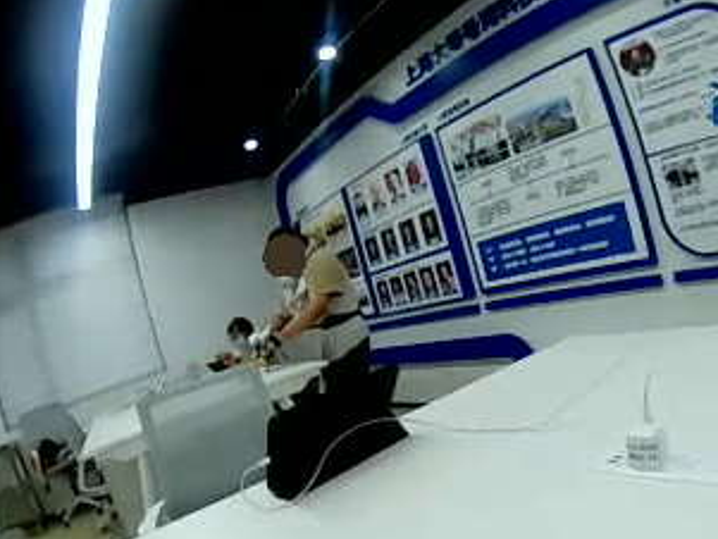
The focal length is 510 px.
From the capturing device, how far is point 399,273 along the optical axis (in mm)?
3699

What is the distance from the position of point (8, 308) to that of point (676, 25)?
5.150 meters

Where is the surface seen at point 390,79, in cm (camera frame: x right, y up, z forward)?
(18.0, 133.3, 333.0)

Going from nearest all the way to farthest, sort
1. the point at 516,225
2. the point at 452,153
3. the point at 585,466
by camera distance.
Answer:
the point at 585,466 < the point at 516,225 < the point at 452,153

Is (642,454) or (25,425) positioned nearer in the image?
(642,454)

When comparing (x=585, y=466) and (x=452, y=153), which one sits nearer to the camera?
(x=585, y=466)

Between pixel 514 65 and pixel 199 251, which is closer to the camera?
pixel 514 65

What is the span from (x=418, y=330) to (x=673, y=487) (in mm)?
3362

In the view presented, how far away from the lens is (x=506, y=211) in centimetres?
273.0

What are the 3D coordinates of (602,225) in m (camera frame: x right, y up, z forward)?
(1.158, 0.253, 2.228)

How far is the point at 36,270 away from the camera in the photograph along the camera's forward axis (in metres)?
4.007

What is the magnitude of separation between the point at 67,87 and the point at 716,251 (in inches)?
152.79

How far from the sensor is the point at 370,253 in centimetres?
396.4

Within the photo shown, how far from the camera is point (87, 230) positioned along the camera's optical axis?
432.6 cm

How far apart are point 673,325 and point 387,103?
7.728 feet

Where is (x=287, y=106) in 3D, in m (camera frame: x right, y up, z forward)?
(-0.669, 1.503, 4.392)

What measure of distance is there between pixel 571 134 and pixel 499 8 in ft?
2.780

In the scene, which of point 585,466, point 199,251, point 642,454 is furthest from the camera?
point 199,251

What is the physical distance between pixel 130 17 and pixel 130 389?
317.5 centimetres

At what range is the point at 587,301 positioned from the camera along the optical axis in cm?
239.7

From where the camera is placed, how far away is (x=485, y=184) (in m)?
2.816

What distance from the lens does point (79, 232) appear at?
14.057ft

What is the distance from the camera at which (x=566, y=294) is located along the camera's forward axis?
2501 mm
